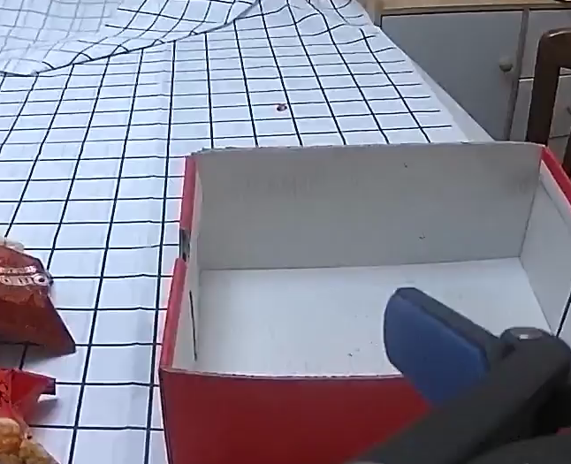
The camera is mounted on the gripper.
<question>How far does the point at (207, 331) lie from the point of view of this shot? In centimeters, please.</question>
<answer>Approximately 48.5 cm</answer>
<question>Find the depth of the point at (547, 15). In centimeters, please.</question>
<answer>Approximately 110.9 cm</answer>
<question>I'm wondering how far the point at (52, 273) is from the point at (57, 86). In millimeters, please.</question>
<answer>Approximately 396 mm</answer>
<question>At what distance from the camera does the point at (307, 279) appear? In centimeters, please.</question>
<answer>Approximately 53.7 cm</answer>
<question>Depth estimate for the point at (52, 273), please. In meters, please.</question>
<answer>Approximately 0.531 m</answer>
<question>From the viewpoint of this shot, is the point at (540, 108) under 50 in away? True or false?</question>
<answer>True</answer>
